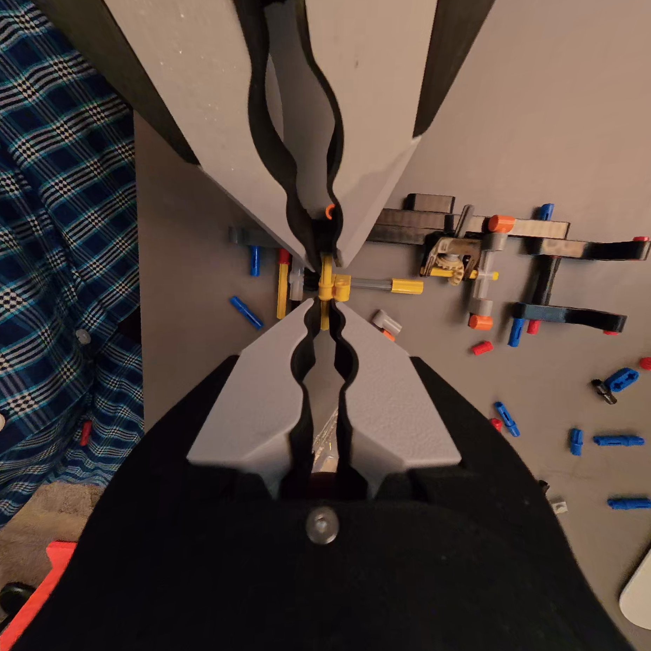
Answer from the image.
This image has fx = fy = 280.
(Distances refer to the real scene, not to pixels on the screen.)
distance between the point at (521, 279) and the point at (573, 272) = 2.6 cm
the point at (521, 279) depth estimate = 15.3 cm
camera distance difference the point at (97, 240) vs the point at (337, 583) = 13.8 cm
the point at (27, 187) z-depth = 15.8 cm
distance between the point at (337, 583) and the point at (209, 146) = 10.0 cm
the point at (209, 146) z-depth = 7.7 cm
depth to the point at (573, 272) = 15.0 cm
